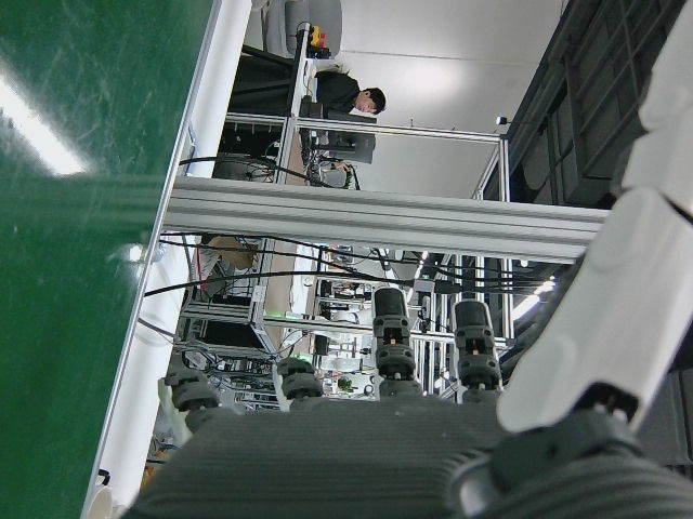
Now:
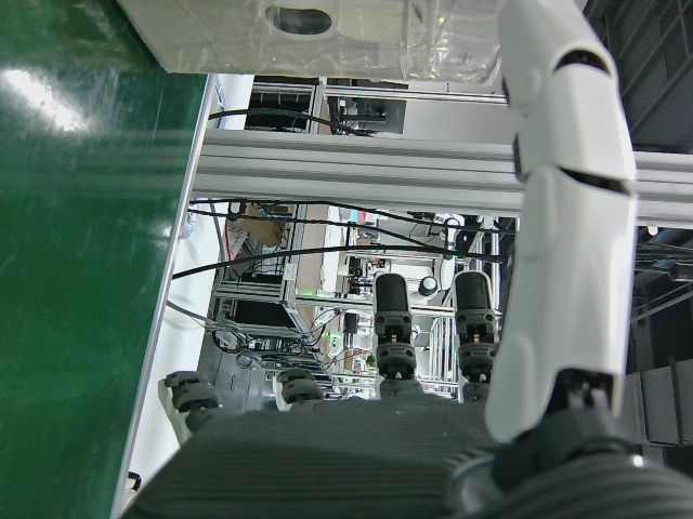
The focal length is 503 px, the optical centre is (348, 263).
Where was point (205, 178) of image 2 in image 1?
[176, 216]
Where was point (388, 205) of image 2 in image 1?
[322, 241]
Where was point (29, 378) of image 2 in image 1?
[58, 353]
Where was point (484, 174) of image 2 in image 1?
[397, 218]
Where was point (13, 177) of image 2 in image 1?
[58, 234]
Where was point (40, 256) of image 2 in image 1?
[68, 279]
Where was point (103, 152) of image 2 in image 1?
[105, 212]
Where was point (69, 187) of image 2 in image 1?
[85, 236]
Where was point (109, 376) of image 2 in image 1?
[102, 361]
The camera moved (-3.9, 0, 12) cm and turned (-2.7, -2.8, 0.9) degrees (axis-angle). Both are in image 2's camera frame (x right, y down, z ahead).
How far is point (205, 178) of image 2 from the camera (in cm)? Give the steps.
In image 1: (176, 216)
Lens distortion: small
With the camera's turn undone = (176, 216) rotated by (2.7, 2.8, -0.9) degrees = (201, 195)
Shift in y = 195 - 178 = 17 px
Pixels from centre = 195 - 263 = -68 px
Depth = (focal length × move down - pixels from centre × move ahead) / shift = (503 × 0 - (-68) × 12) / 17 = (0 - (-816)) / 17 = 816 / 17 = 48.0 cm
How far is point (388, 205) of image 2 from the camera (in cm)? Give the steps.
In image 1: (322, 241)
Lens distortion: small
With the camera's turn undone = (322, 241) rotated by (2.7, 2.8, -0.9) degrees = (346, 217)
Shift in x = 346 - 388 = -42 px
Pixels from centre = 346 - 348 = -2 px
Depth = (focal length × move right - pixels from centre × move ahead) / shift = (503 × (-3.9) - (-2) × 12) / (-42) = (-1961.7 - (-24)) / (-42) = -1937.7 / (-42) = 46.1 cm
